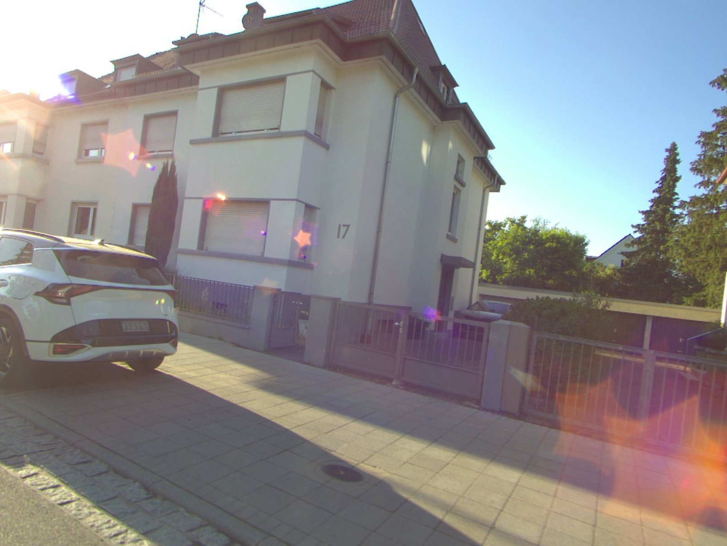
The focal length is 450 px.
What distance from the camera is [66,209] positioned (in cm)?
1777

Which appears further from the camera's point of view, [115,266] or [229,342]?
[229,342]

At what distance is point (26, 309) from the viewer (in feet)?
14.5

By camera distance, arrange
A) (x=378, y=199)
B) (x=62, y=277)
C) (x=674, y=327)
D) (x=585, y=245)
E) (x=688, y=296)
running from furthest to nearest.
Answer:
(x=585, y=245) > (x=688, y=296) > (x=674, y=327) > (x=378, y=199) > (x=62, y=277)

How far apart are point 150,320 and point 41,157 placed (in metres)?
23.4

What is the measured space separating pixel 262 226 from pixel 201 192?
2.46 m

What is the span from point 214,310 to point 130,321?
680cm

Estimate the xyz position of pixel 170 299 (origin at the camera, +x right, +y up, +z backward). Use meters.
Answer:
(-2.39, -0.31, -5.45)

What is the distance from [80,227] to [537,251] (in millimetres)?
30412

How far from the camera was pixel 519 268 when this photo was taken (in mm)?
35379

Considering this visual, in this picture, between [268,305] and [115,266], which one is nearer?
[115,266]

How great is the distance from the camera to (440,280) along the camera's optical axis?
15.1m

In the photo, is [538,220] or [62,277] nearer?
[62,277]

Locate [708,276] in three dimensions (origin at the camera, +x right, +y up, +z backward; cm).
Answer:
(2085, -23, -2796)

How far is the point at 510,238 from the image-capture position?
3606cm

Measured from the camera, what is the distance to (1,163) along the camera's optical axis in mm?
18758

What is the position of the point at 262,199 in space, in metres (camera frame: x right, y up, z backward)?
(-2.57, 1.78, -11.38)

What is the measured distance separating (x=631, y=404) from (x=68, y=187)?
20106 millimetres

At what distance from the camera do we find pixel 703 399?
9.91m

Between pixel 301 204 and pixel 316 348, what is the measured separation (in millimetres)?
4378

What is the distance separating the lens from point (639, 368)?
580 inches

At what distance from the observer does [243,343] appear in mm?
8654

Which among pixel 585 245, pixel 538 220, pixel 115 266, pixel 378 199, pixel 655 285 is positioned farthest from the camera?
pixel 538 220
